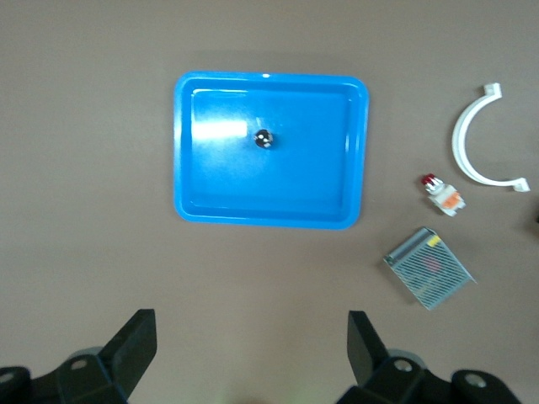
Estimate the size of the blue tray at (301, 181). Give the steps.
Physical size ≈ 33.3 cm
Opposite edges: (174, 145), (363, 154)
Apparent size = √((363 - 174)² + (154 - 145)²) = 189 px
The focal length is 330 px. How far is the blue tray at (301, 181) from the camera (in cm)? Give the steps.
Depth = focal length × physical size / apparent size = 330 × 33.3 / 189 = 58.1 cm
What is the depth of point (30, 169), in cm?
61.8
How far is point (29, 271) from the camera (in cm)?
64.9
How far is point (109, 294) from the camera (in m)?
0.65
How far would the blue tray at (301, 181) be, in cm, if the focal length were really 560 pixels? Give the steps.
Depth = focal length × physical size / apparent size = 560 × 33.3 / 189 = 98.7 cm
